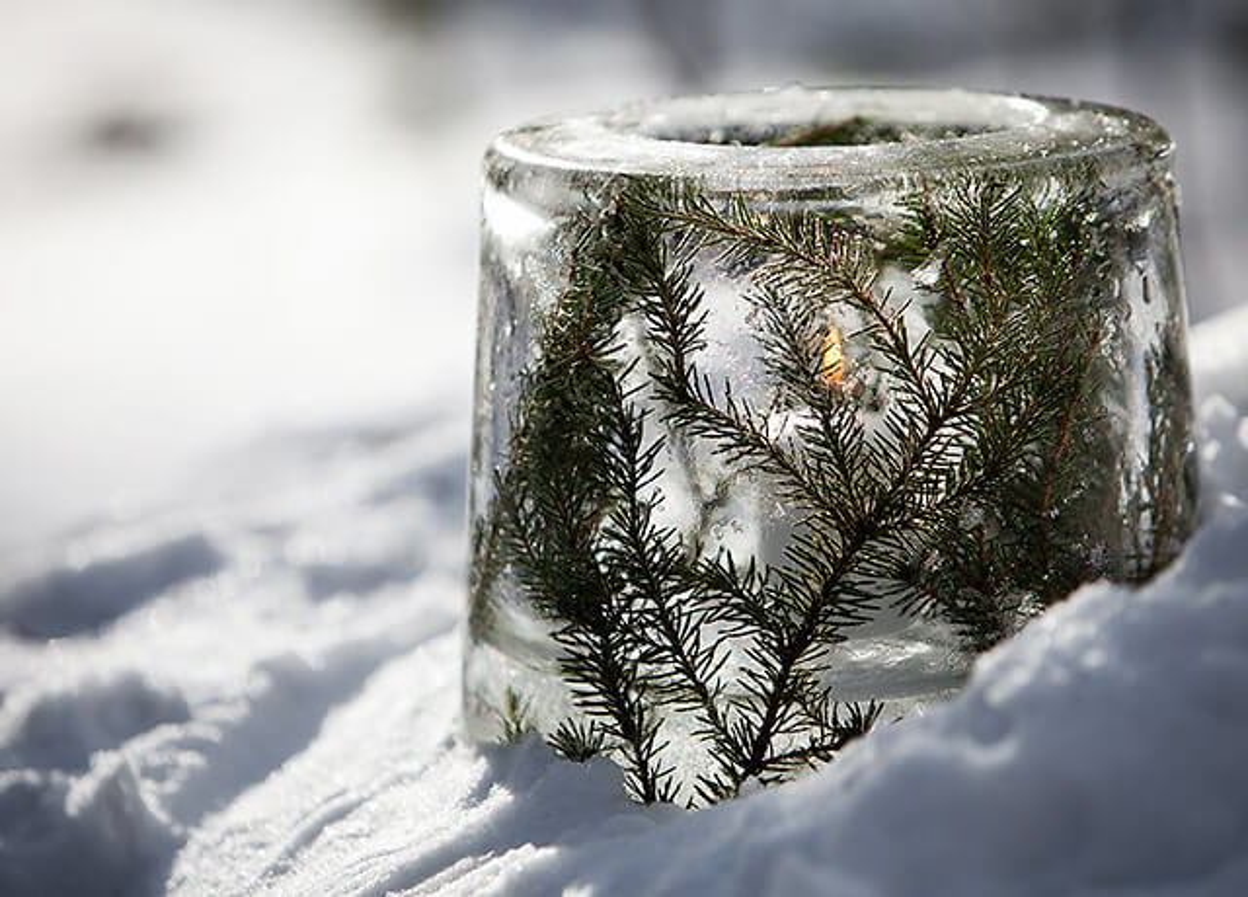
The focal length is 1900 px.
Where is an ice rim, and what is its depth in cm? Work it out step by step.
Pixel: (843, 162)
Endpoints: (492, 145), (1165, 133)
Size in the image = √((1165 - 492)² + (145 - 133)²) = 673 px
Real size ≈ 21.5 cm
Depth = focal length × real size / size in the image = 1900 × 21.5 / 673 = 60.7 cm
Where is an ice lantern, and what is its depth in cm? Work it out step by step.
Pixel: (821, 381)
Endpoints: (470, 480), (1178, 287)
Size in the image = √((1178 - 470)² + (480 - 287)²) = 734 px
Real size ≈ 21.9 cm
Depth = focal length × real size / size in the image = 1900 × 21.9 / 734 = 56.7 cm
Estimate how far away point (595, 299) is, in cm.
56.7
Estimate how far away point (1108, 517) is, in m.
0.590
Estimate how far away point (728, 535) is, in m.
0.568
